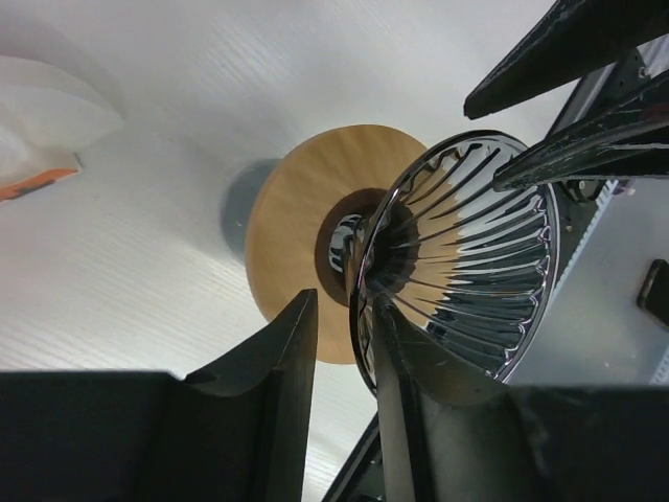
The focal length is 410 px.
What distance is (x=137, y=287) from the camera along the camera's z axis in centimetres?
28.2

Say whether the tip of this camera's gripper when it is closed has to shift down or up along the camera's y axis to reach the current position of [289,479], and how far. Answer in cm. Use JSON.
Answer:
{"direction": "down", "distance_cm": 2.6}

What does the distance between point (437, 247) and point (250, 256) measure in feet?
0.304

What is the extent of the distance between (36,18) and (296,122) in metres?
0.166

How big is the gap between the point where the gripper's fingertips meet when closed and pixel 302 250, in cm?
4.1

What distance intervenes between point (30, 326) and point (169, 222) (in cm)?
10.7

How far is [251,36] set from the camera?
288 millimetres

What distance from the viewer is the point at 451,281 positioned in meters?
0.204

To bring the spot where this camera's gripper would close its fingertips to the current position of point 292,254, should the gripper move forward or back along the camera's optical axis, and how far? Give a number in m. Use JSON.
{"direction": "forward", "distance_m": 0.030}

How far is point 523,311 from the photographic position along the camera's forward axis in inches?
7.31

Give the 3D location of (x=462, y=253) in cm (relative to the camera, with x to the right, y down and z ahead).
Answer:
(6.0, 0.1, 20.0)

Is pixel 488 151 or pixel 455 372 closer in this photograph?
pixel 455 372

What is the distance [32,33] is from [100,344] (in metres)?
0.194

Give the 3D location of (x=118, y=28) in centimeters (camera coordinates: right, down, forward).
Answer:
(-13.7, -13.7, 24.9)

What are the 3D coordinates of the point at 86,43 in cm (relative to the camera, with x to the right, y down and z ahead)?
(-15.3, -12.5, 24.3)

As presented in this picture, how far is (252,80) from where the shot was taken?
0.963 ft

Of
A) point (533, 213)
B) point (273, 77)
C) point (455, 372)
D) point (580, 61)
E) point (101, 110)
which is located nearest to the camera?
point (455, 372)

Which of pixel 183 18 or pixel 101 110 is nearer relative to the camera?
pixel 101 110

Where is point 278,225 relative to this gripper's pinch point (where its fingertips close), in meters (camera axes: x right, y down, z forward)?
(-0.027, -0.030, 0.025)

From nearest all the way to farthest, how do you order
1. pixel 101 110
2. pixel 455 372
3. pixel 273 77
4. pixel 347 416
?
pixel 455 372
pixel 101 110
pixel 273 77
pixel 347 416

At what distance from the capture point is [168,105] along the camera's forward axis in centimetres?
27.0

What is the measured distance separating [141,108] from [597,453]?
0.973 feet

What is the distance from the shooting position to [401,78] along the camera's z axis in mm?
353

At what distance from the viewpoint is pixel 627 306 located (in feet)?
1.992

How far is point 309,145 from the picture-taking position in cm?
17.3

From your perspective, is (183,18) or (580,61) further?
(183,18)

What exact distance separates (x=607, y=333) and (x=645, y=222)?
17.1 centimetres
